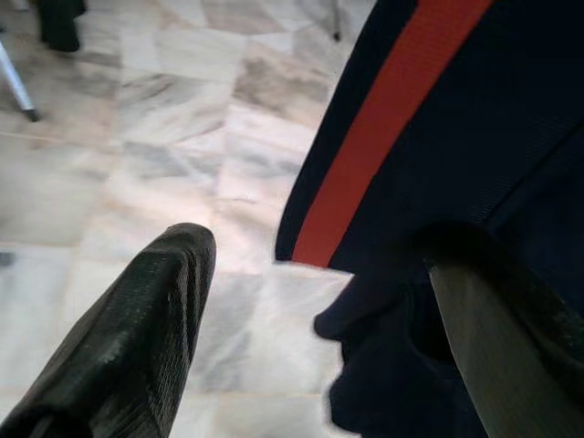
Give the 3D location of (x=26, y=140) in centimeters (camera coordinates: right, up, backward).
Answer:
(-68.2, 19.6, -91.7)

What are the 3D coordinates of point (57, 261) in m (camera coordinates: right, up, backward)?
(-0.520, -0.092, -0.791)

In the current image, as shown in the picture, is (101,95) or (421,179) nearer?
(421,179)

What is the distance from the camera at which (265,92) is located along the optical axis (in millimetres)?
1175

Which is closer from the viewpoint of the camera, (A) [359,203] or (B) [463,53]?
(B) [463,53]

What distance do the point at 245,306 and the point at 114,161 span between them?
1.645ft

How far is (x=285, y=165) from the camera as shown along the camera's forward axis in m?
1.01

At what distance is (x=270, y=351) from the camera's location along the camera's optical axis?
75.2 centimetres

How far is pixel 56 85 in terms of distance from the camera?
103.5 centimetres

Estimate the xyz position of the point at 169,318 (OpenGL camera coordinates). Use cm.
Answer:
(-2.2, -1.7, -6.3)

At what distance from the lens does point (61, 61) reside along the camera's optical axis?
109.6 centimetres

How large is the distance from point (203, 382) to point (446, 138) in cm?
73.6

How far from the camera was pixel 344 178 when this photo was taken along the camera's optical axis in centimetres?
8.5

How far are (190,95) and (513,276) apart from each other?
1.17 metres

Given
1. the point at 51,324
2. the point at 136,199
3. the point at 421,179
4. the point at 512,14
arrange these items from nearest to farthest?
the point at 512,14 < the point at 421,179 < the point at 51,324 < the point at 136,199

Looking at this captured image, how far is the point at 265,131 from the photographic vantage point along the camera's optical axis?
107.5 centimetres

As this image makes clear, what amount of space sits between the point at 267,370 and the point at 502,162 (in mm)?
730

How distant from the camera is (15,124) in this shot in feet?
3.08

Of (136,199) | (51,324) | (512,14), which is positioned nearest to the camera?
(512,14)

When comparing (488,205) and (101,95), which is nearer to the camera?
(488,205)

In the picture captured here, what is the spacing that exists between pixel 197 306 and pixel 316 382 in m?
0.73

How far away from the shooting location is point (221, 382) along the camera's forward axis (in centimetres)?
70.7

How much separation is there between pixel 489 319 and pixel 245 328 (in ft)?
2.43
